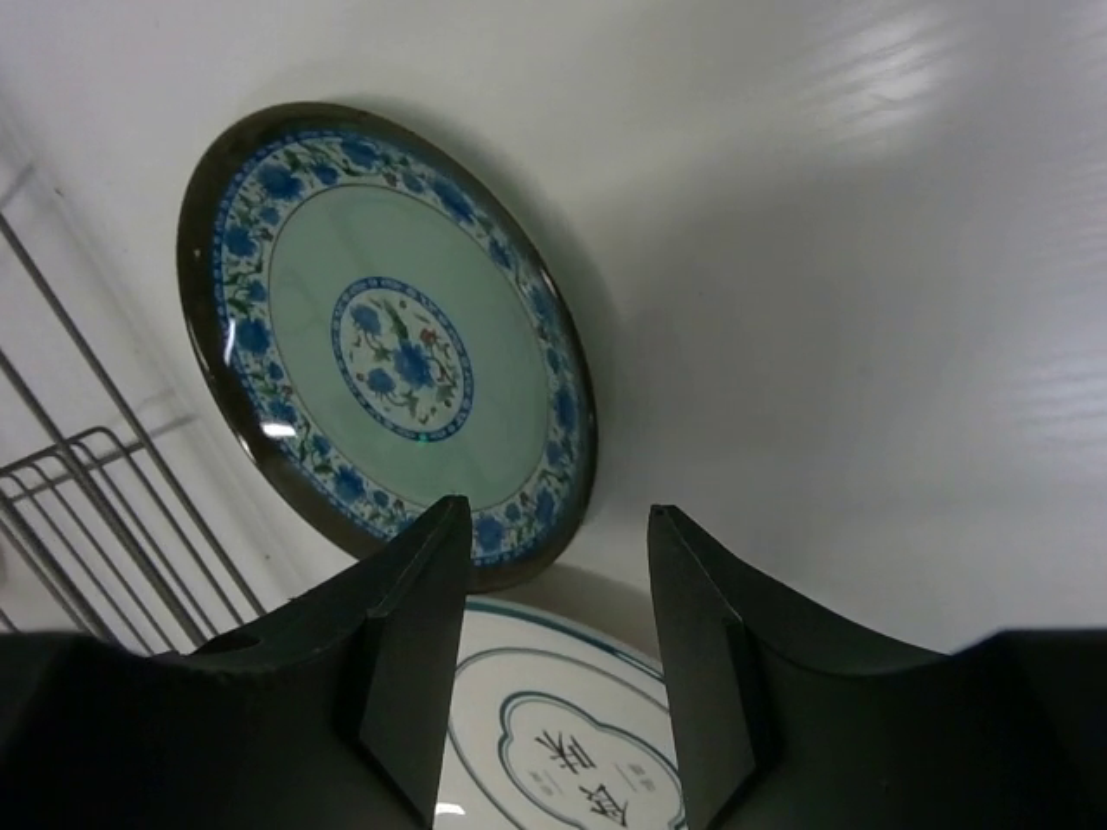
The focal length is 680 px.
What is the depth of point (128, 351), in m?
0.276
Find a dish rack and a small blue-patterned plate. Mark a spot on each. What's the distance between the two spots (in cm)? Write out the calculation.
Dish rack: at (113, 557), depth ≈ 38.5 cm
Small blue-patterned plate: at (386, 344), depth ≈ 20.4 cm
Difference in the image plane ≈ 22.8 cm
Depth difference = 38.5 - 20.4 = 18.1 cm
Straight-line distance = √(difference in the image plane² + depth difference²) = √(22.8² + 18.1²) = 29.1 cm
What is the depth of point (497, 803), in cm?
30.2
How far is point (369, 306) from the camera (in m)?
0.201
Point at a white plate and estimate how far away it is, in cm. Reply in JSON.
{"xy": [559, 742], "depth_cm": 25.7}
